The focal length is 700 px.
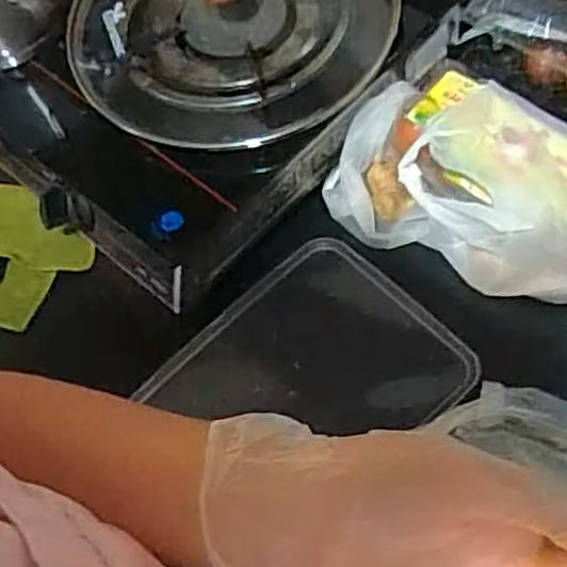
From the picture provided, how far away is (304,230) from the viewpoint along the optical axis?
639 mm

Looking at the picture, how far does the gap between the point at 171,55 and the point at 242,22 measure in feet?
0.230

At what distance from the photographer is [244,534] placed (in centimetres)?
26.2

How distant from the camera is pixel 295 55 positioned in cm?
62.6

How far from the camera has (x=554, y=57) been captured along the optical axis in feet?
1.951

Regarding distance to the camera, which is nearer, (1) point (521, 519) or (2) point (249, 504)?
(1) point (521, 519)

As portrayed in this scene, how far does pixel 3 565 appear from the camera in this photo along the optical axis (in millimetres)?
197

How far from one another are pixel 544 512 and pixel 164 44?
548mm

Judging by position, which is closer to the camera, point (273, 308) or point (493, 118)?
point (493, 118)

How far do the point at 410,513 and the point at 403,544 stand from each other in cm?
1.3

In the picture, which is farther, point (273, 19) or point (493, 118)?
point (273, 19)

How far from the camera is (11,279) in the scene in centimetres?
68.0

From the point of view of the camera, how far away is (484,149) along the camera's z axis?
0.566m

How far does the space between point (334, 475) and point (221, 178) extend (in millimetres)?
393

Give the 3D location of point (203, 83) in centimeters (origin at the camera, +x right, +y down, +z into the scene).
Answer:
(-6.4, -16.7, 64.6)

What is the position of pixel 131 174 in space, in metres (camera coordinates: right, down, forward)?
(-0.148, -0.105, 0.756)

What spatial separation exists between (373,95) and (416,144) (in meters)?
0.079

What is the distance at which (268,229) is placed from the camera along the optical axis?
24.86 inches

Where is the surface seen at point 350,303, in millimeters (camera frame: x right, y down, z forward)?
(72, 23, 734)

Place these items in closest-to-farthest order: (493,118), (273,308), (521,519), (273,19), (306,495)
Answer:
1. (521,519)
2. (306,495)
3. (493,118)
4. (273,19)
5. (273,308)

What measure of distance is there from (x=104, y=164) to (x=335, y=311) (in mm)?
278

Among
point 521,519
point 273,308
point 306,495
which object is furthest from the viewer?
point 273,308

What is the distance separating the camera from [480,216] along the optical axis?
0.559 metres
